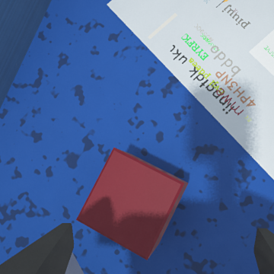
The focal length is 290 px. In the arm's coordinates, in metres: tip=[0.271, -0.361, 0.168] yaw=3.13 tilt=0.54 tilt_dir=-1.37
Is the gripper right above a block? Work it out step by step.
Block: at (132, 202)
Spot straight below the gripper: (181, 213)
Gap right in the image ~ -0.023 m
Gap up in the image ~ 0.009 m
Image right, in the arm's axes = (cos(yaw), sin(yaw)) = (cos(3.13), sin(3.13)) = (-1.000, 0.012)
Image up, in the arm's axes = (-sin(yaw), cos(yaw)) = (-0.012, -1.000)
Move = gap right * image right + gap up * image up = -0.023 * (-1.000, 0.012) + 0.009 * (-0.012, -1.000) = (0.023, -0.009) m
New position = tip + move = (0.271, -0.361) + (0.023, -0.009) = (0.294, -0.370) m
Distance to move = sqrt(0.023**2 + (-0.009)**2) = 0.025 m
Lined up (within 0.02 m)? 0.025 >= 0.02, so no
